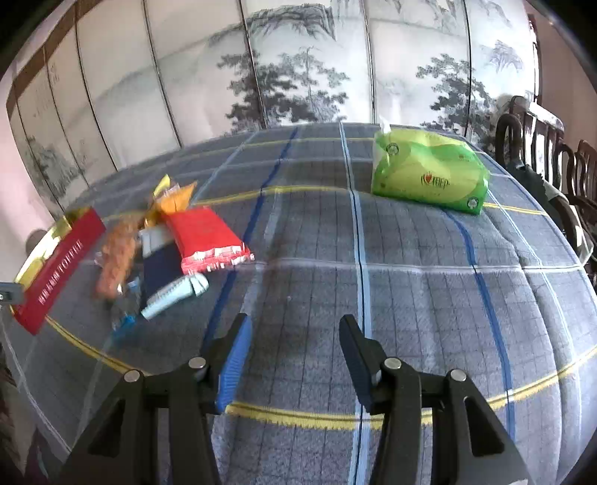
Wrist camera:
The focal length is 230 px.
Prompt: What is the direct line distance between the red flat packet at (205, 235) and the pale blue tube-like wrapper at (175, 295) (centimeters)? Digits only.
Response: 7

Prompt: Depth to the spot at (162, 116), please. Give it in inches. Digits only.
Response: 34

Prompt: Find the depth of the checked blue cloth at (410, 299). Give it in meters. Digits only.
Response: 0.16

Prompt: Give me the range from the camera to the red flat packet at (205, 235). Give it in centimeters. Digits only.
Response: 21

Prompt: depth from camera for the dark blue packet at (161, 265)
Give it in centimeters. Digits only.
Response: 19

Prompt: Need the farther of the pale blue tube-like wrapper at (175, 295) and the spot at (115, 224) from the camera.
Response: spot at (115, 224)

